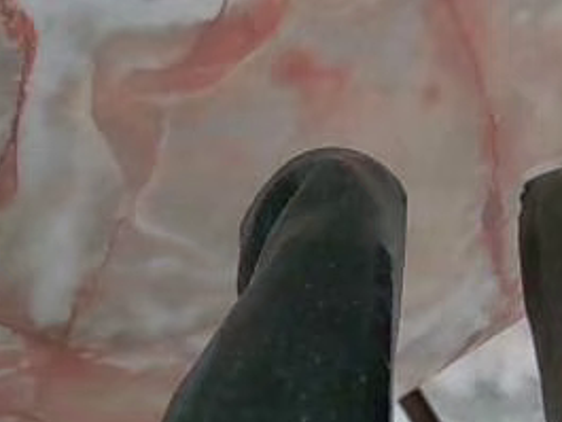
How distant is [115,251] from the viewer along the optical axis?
0.376m

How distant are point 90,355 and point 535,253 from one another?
0.351 m

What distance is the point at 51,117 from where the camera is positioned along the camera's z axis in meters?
0.312

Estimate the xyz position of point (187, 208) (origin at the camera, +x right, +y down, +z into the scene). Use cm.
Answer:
(-3.9, -0.2, 37.8)

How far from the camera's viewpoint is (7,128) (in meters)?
0.307

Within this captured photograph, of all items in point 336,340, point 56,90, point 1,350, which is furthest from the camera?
point 1,350

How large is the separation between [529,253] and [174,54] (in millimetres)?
236

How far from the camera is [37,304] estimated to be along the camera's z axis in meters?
0.376

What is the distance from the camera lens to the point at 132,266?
15.26 inches

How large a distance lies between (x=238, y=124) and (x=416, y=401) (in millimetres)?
404

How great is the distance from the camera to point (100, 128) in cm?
32.4

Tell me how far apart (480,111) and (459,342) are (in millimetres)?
232

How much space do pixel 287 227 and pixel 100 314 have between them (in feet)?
1.100

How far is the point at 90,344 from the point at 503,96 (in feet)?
0.759

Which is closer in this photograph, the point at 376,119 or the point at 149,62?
the point at 149,62

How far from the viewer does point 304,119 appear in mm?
372

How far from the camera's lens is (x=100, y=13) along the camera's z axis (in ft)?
0.953

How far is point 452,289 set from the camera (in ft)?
1.800

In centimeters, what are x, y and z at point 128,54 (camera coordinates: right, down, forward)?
(-5.3, -5.5, 30.6)

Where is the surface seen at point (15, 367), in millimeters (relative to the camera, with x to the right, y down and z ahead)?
(-114, 67, 401)

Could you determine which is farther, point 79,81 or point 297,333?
point 79,81

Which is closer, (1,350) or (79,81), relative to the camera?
(79,81)

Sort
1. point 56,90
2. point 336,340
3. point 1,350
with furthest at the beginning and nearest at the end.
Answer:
point 1,350, point 56,90, point 336,340
